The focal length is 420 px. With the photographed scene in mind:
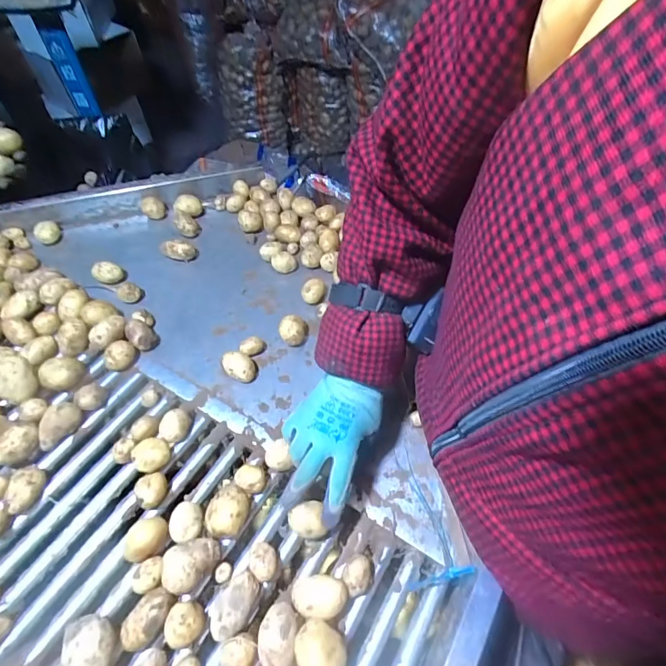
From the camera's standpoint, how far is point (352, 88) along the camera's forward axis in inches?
62.43

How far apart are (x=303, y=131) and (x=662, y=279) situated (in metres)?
1.86

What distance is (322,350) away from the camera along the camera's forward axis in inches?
17.84

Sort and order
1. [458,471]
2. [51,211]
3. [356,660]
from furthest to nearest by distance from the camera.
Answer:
[51,211] → [356,660] → [458,471]

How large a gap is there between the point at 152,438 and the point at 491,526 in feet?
1.27

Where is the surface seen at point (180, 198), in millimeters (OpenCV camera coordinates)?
(-271, -239, 750)

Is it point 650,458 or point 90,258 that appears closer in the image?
point 650,458

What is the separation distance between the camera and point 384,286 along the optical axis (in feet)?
1.36

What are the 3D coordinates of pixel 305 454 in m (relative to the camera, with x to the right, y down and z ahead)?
(-0.029, 0.130, 0.455)

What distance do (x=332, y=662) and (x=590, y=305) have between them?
0.38m

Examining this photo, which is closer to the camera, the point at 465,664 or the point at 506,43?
the point at 506,43

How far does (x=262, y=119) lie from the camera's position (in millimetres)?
1660

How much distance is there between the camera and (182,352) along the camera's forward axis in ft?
2.03

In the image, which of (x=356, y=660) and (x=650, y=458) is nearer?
(x=650, y=458)

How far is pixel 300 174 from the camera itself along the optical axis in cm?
92.2

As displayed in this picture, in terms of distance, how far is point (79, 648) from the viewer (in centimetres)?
38.2

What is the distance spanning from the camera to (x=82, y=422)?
536mm

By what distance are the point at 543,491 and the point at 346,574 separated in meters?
0.26

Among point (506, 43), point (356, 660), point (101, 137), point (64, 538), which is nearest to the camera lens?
point (506, 43)

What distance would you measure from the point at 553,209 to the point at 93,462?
559mm

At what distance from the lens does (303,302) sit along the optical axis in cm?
66.9

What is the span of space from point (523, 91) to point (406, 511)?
0.42m

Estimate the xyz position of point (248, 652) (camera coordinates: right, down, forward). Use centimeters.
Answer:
(-7.8, 29.7, 39.3)
